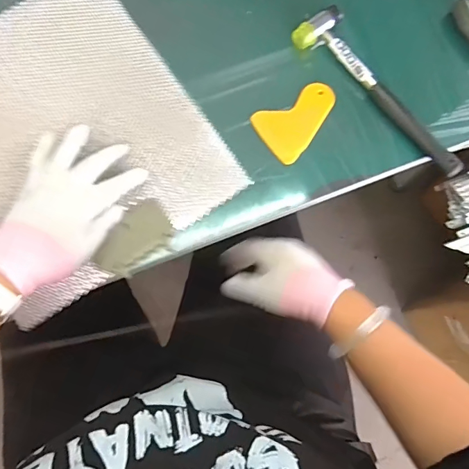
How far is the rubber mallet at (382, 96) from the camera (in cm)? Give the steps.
Edges: (317, 14), (449, 178)
Physical size ≈ 24.3 cm
Size in the image = √((449 - 317)² + (178 - 14)²) = 211 px
Focal length ≈ 420 px
Depth = focal length × physical size / size in the image = 420 × 24.3 / 211 = 48.4 cm
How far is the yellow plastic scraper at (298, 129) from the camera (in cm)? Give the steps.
Edges: (265, 145), (333, 91)
Physical size ≈ 9.9 cm
Size in the image = √((333 - 265)² + (145 - 91)²) = 87 px
Depth = focal length × physical size / size in the image = 420 × 9.9 / 87 = 47.8 cm
